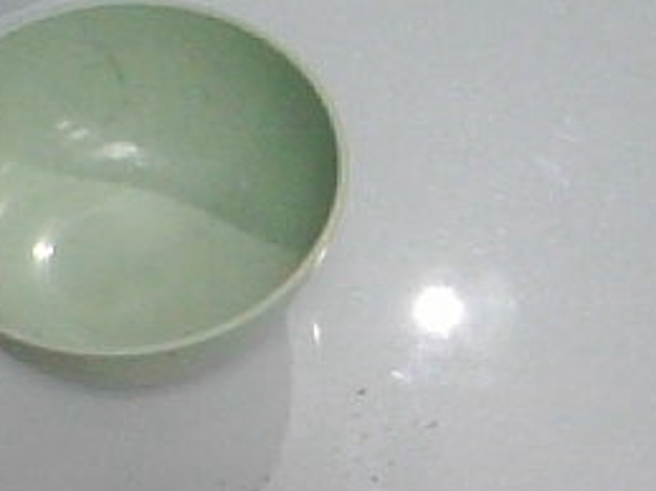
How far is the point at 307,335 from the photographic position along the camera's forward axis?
40.4cm

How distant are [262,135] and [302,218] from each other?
35mm

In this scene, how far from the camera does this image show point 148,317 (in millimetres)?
393

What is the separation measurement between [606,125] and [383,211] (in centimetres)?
8.9

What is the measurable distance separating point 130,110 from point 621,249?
0.169 meters

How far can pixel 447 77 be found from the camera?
1.553 ft

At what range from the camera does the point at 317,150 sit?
38.0cm

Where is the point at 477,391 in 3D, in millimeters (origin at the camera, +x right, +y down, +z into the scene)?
(46, 46, 399)

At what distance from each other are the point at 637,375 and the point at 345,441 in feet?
0.308

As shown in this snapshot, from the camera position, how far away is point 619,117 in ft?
1.537

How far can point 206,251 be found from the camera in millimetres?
406

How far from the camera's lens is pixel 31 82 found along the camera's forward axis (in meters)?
0.400

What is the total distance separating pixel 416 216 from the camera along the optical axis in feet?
1.428

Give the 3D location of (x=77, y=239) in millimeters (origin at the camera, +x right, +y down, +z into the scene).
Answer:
(-82, -3, 407)

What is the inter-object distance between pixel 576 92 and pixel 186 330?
6.92 inches

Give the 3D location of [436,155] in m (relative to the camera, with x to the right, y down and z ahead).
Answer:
(0.037, -0.031, 0.451)

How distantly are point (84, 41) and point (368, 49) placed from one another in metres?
0.120

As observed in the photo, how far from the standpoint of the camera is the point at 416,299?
416mm
